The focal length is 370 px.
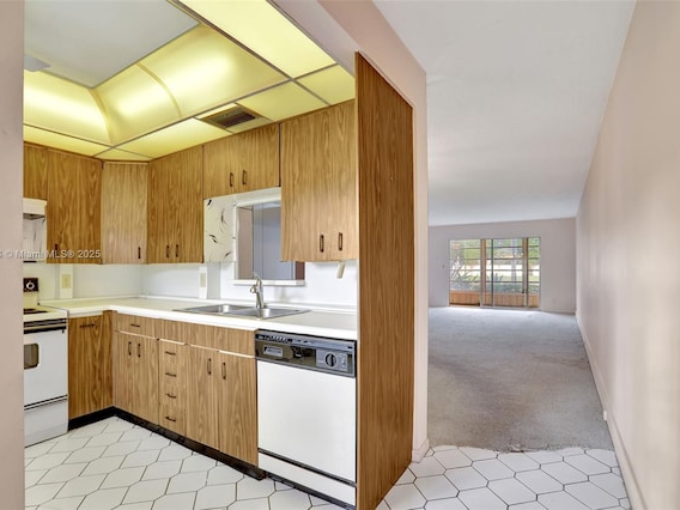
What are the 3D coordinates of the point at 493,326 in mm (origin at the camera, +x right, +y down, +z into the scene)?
(3056, 1420, 7406)

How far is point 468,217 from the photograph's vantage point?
9247mm

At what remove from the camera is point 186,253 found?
310cm

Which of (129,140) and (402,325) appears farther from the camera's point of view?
(129,140)

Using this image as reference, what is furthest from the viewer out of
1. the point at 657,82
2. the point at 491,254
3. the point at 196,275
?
the point at 491,254

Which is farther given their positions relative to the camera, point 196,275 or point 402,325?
point 196,275

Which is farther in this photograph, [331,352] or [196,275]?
[196,275]

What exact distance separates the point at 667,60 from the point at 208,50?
207cm

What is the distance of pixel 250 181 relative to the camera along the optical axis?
2669mm

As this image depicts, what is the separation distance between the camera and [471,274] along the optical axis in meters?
10.9

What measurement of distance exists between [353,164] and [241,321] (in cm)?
115

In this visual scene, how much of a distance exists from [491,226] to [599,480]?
8975 mm

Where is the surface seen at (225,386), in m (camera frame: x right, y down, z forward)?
(-0.69, 0.79, 2.20)

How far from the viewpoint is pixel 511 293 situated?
10.3 meters

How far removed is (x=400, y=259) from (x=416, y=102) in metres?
1.03

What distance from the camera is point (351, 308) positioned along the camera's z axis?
2.59 m

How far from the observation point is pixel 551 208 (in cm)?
804

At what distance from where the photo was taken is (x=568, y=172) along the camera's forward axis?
5019mm

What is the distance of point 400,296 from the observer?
6.99ft

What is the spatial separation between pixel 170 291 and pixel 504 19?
11.3ft

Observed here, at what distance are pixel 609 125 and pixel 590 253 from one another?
231cm

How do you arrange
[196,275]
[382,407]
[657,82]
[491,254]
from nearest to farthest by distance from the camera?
[657,82]
[382,407]
[196,275]
[491,254]

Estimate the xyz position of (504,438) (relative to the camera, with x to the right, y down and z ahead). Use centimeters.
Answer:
(113, 127, 257)
